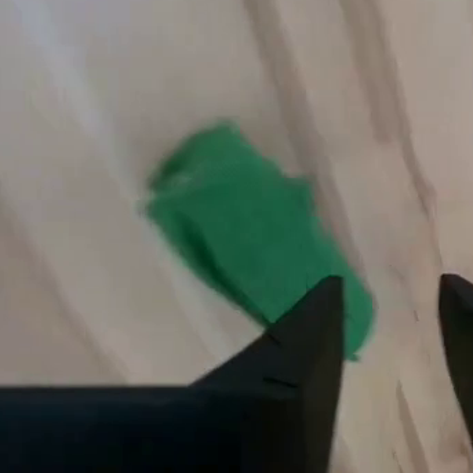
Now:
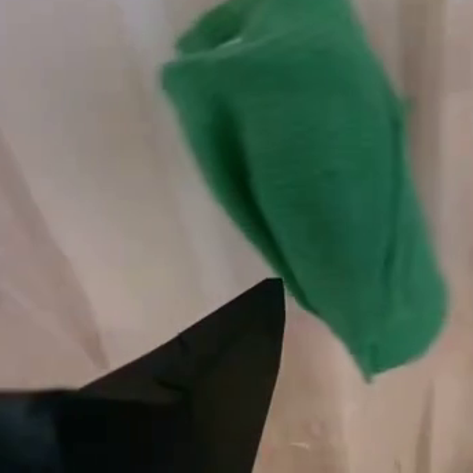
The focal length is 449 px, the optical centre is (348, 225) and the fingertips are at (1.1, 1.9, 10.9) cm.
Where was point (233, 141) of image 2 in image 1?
[197, 235]
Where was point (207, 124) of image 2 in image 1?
[177, 229]
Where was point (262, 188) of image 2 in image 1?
[222, 260]
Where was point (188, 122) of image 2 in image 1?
[167, 231]
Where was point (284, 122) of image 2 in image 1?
[225, 217]
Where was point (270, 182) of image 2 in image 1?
[226, 255]
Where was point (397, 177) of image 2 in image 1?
[309, 236]
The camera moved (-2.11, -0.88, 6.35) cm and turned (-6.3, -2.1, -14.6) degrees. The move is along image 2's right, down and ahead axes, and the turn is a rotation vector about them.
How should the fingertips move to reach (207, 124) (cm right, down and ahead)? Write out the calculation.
In image 1: (177, 229)
Lens distortion: small
With the camera's turn undone = (177, 229) rotated by (6.3, 2.1, 14.6) degrees = (205, 139)
Shift in y = 139 - 124 = 15 px
Pixels from centre = 139 - 225 = -86 px
Depth = (focal length * move down - pixels from centre * move ahead) / shift = (449 * (-0.88) - (-86) * 6.35) / 15 = (-395.12 - (-546.1)) / 15 = 150.98 / 15 = 10.1 cm
Right of the camera = (x - centre x) * depth / focal length = (207 - 348) * 10.1 / 449 = -3.2 cm
Down from the camera = (y - centre y) * depth / focal length = (124 - 225) * 10.1 / 449 = -2.3 cm
From the fingertips = (right, down, depth) - fingertips = (-3.2, -2.3, 10.1) - (1.1, 1.9, 10.9) = (-4.3, -4.2, -0.8) cm
Between the fingers? no
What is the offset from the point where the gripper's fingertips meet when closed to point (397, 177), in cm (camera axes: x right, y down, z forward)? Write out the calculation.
In image 1: (309, 236)
Lens distortion: small
With the camera's turn undone = (309, 236) rotated by (6.3, 2.1, 14.6) degrees = (330, 179)
Shift in x = 330 - 397 = -67 px
Pixels from centre = 330 - 348 = -18 px
Depth = (focal length * move right - pixels from centre * move ahead) / shift = (449 * (-2.11) - (-18) * 6.35) / (-67) = (-947.39 - (-114.3)) / (-67) = -833.09 / (-67) = 12.4 cm
Right of the camera = (x - centre x) * depth / focal length = (397 - 348) * 12.4 / 449 = 1.4 cm
Down from the camera = (y - centre y) * depth / focal length = (177 - 225) * 12.4 / 449 = -1.3 cm
From the fingertips = (right, down, depth) - fingertips = (1.4, -1.3, 12.4) - (1.1, 1.9, 10.9) = (0.3, -3.2, 1.5) cm
Between the fingers? no
